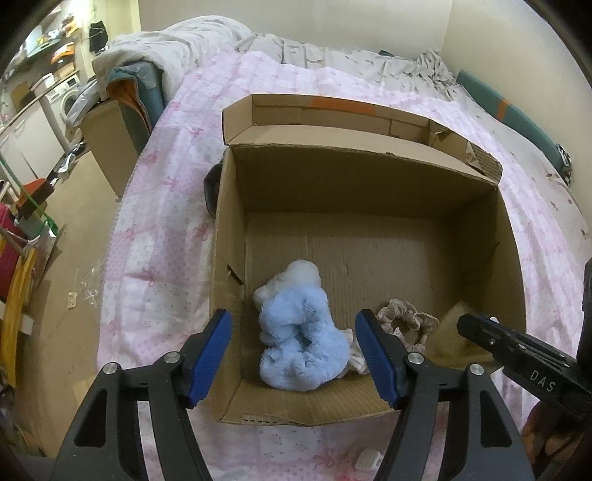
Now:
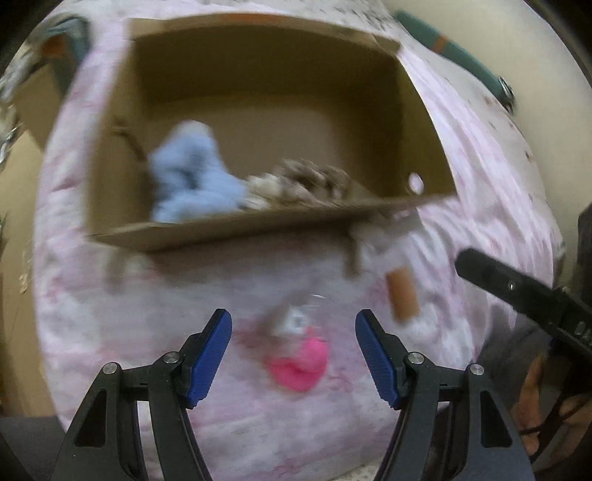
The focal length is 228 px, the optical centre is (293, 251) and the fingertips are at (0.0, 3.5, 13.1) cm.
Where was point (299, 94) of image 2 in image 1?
[397, 214]
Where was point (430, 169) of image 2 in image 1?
[509, 312]
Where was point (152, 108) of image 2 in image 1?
[247, 215]
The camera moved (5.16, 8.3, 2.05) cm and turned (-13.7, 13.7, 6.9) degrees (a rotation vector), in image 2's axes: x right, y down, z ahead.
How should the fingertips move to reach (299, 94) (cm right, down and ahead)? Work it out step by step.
Match in image 1: (397, 214)
Lens distortion: too large to triangulate
Estimated depth ≈ 24.3 cm
Right of the camera ≈ 0.8 cm
Down from the camera ≈ -20.3 cm
From the fingertips = (right, down, depth) - fingertips = (0.8, -20.3, 24.3) - (0.0, 3.5, 13.1) = (0.8, -23.8, 11.2) cm
If I closed now, would that point be between the fingertips? no
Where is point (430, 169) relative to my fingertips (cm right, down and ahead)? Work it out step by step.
Match in image 1: (509, 312)
Lens distortion: too large to triangulate
Estimated depth ≈ 19.2 cm
Right of the camera ≈ 14.0 cm
Down from the camera ≈ -8.5 cm
From the fingertips = (right, down, depth) - fingertips = (14.0, -8.5, 19.2) - (0.0, 3.5, 13.1) = (14.0, -12.0, 6.1) cm
If I closed now, would that point be between the fingertips? no
